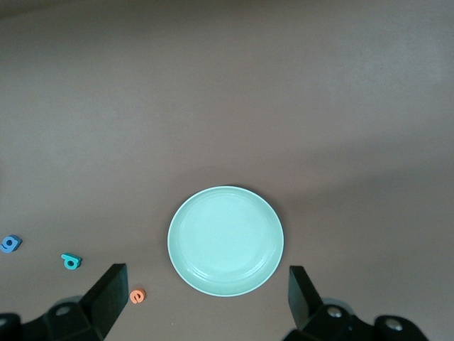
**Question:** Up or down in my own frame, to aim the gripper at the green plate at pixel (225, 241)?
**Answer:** down

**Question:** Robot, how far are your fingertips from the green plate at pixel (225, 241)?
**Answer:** 33.1cm

